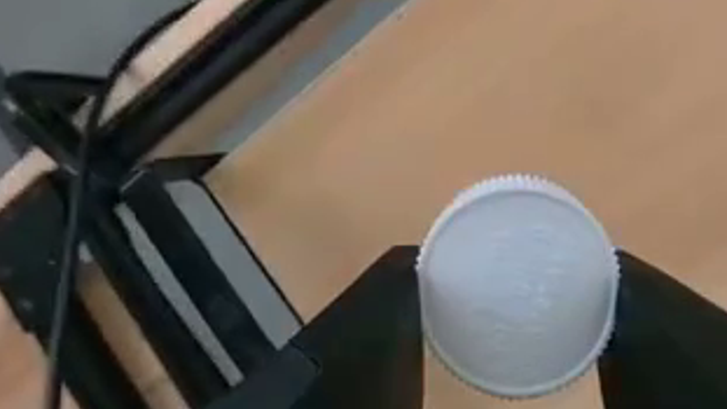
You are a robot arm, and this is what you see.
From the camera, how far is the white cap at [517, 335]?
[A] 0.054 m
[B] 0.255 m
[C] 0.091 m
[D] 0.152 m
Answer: C
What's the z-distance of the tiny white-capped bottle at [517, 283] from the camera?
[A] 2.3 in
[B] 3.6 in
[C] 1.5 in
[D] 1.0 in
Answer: B
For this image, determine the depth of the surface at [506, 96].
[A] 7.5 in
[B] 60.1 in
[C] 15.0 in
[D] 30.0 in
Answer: A
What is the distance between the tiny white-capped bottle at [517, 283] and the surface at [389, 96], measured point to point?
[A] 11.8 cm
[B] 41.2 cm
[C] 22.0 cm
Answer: A
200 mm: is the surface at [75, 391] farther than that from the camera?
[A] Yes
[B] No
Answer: A
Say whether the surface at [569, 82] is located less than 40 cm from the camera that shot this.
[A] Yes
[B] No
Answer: A
